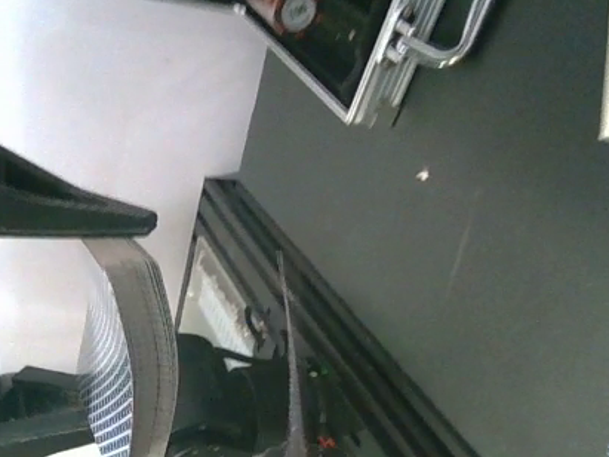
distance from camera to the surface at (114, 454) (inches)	6.0
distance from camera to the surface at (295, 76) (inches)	19.3
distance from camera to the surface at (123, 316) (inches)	5.6
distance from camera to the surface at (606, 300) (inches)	9.6
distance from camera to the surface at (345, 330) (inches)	16.1
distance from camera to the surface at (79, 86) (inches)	21.5
